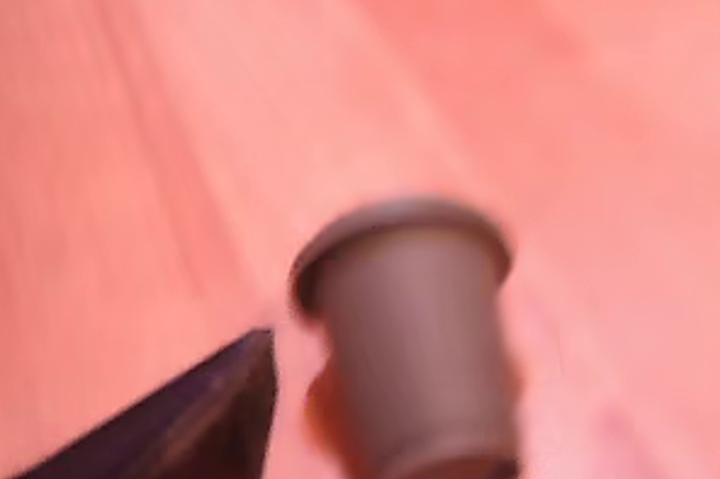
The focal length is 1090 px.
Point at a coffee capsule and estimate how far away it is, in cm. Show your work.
Location: (407, 351)
Edge pixels: (329, 357), (507, 350)
Size in the image = sqrt((507 - 329)^2 + (357 - 350)^2) = 178 px
True size: about 2.7 cm
Depth = focal length * true size / size in the image = 1090 * 2.7 / 178 = 16.5 cm
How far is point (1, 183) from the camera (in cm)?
22.6
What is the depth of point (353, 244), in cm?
16.6
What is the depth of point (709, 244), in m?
0.205
